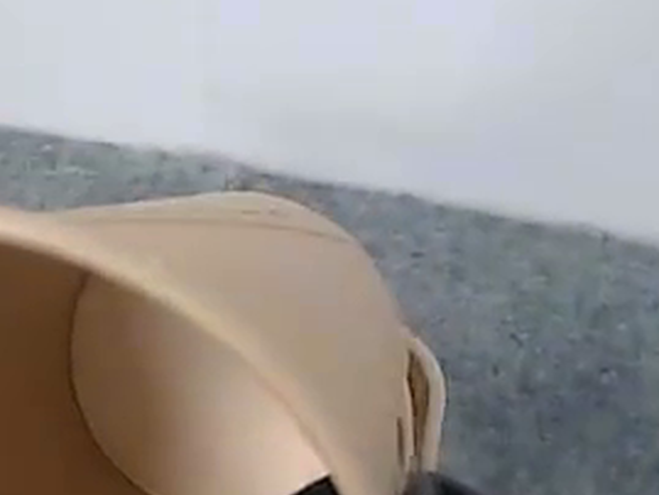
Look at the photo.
### Could you estimate how far the spot at pixel 542,287 is from the camera?
16.0 inches

### distance camera the spot at pixel 655,454
14.3 inches

### Would the spot at pixel 650,91 be more than 5.9 inches from the camera in this shot?
yes

### What's the length of the vector from the spot at pixel 655,454 to the spot at pixel 603,417?
0.9 inches

